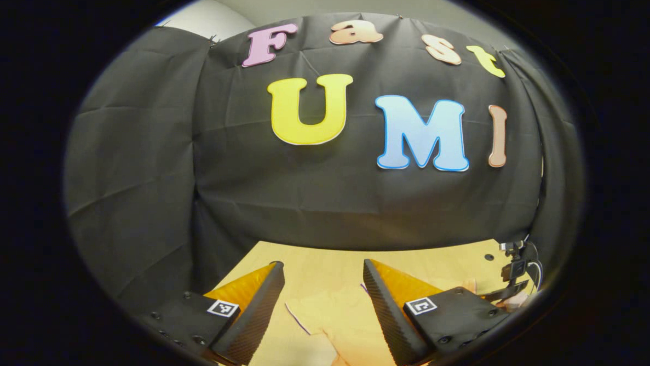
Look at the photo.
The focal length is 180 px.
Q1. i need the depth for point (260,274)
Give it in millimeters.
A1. 118

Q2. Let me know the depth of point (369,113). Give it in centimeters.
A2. 66.2

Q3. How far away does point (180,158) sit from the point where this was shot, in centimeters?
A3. 74.5

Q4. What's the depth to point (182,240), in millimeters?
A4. 668

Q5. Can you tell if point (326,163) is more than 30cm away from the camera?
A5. yes

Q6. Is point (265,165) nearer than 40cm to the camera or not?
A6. no

